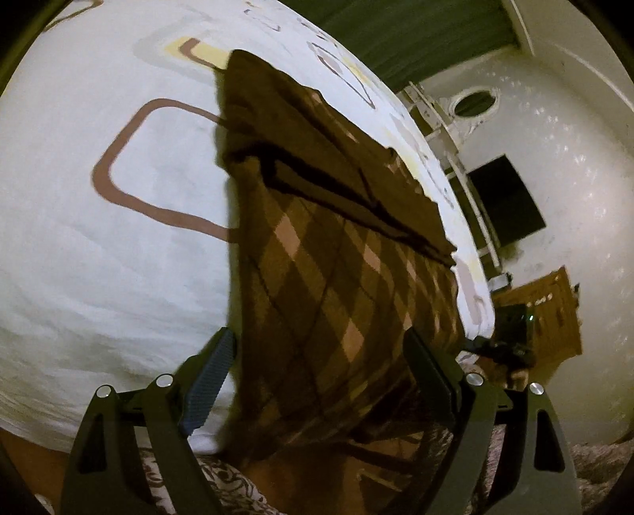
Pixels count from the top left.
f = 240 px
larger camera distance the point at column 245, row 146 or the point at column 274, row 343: The point at column 245, row 146
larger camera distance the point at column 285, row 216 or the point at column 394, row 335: The point at column 394, row 335
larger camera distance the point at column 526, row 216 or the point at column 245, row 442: The point at column 526, row 216
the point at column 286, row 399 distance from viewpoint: 10 centimetres
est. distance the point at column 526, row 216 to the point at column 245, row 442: 216 centimetres
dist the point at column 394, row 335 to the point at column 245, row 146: 16 centimetres
